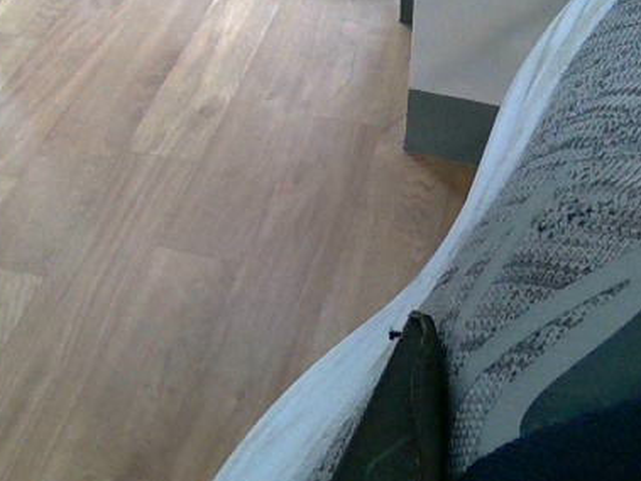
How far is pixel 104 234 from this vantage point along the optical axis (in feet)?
3.149

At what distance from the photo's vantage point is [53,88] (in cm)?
114.1

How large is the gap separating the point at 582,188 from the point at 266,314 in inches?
30.40

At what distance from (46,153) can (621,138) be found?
106.4cm

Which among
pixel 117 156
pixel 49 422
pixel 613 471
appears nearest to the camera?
pixel 613 471

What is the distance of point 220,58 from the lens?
3.789 ft

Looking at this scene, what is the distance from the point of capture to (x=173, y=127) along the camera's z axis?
1.070 metres

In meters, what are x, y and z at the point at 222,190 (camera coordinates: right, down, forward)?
(-0.140, -0.073, 0.989)

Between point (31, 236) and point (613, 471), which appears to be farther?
point (31, 236)

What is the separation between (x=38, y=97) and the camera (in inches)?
44.62

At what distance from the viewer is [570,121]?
0.112 m

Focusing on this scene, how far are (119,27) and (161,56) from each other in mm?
122

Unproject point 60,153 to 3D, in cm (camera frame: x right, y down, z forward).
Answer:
(-39.5, -13.4, 105.8)

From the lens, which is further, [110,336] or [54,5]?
[54,5]

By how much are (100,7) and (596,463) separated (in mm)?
1342

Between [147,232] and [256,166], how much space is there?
181mm

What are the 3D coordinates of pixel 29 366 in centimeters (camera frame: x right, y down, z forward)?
(-34.7, 14.9, 85.3)

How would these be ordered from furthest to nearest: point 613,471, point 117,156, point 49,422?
point 117,156 → point 49,422 → point 613,471

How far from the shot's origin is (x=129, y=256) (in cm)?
93.5

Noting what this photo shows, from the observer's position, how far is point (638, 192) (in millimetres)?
101

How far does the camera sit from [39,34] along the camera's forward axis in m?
1.225

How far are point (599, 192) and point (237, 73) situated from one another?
1.079 meters
